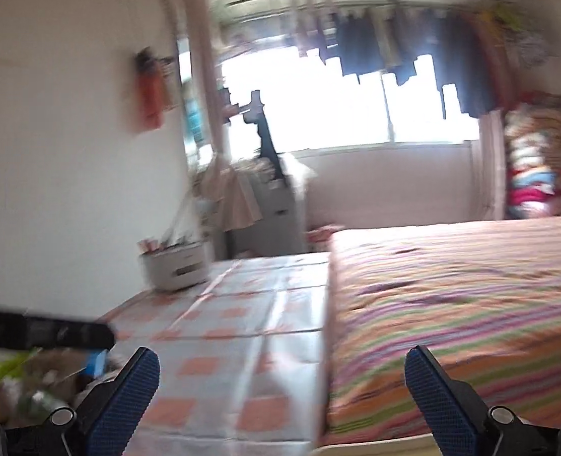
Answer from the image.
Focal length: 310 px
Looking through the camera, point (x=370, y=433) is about 0.28 m away.
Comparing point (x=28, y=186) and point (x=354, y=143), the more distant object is point (x=354, y=143).
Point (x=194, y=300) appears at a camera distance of 0.75 m.
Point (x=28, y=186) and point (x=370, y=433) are 0.98 m apart.
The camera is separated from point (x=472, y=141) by 2.52 m.
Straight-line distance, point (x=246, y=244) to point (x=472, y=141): 2.35 m.
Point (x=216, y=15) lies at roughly 2.23 m from the camera.
